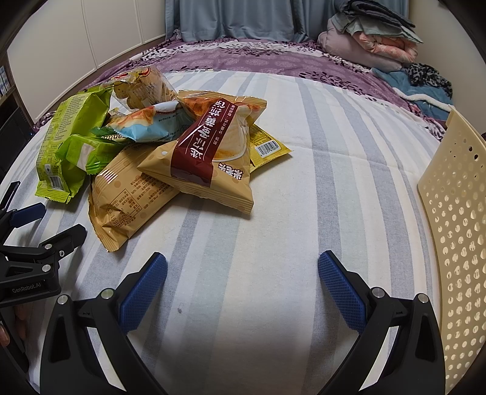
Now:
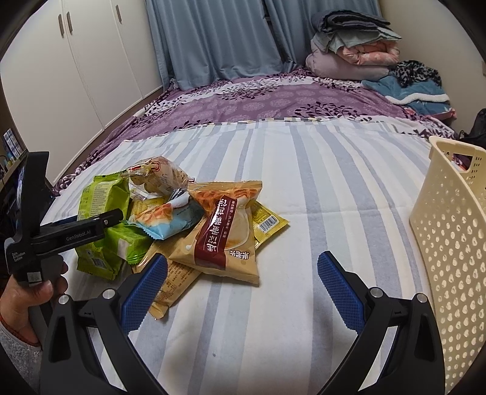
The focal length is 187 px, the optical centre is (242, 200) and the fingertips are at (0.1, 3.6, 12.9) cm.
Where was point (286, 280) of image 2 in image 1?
[286, 217]
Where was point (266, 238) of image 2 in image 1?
[264, 162]
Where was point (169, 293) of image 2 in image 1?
[130, 217]
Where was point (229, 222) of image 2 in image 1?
[225, 127]
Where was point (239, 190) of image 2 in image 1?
[239, 102]
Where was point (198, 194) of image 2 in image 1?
[189, 99]
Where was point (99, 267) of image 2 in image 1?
[56, 189]
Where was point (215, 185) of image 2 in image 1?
[211, 95]
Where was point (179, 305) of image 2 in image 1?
[141, 236]
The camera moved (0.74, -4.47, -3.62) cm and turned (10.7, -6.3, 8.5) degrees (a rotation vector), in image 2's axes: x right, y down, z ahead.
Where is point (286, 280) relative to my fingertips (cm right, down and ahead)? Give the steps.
Match in image 1: (286, 217)
Lens distortion: too large to triangulate
Estimated depth ≈ 15.8 cm
Right of the camera ≈ 4.0 cm
Down from the camera ≈ 7.4 cm
From the fingertips = (right, down, depth) - fingertips = (4.0, 7.4, 15.8) - (0.1, 3.6, 12.9) = (3.9, 3.8, 2.9) cm
If I closed now, would that point be between the fingertips? no
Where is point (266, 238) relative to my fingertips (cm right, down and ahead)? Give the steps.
Match in image 1: (264, 162)
Lens distortion: small
Corrected for the turn = (264, 162) rotated by (-10.7, 6.3, -8.5) degrees = (281, 193)
Disparity in y = 193 - 238 = -45 px
Pixels from centre = 193 - 200 = -7 px
Depth = (focal length · move down - pixels from centre · move ahead) / disparity = (187 · (-4.47) - (-7) · (-3.62)) / (-45) = (-835.89 - 25.34) / (-45) = -861.23 / (-45) = 19.1 cm
Right of the camera = (x - centre x) · depth / focal length = (266 - 242) · 19.1 / 187 = 2.5 cm
Down from the camera = (y - centre y) · depth / focal length = (238 - 200) · 19.1 / 187 = 3.9 cm
From the fingertips = (right, down, depth) - fingertips = (2.5, 3.9, 19.1) - (0.1, 3.6, 12.9) = (2.4, 0.3, 6.2) cm
If I closed now, would that point be between the fingertips? no
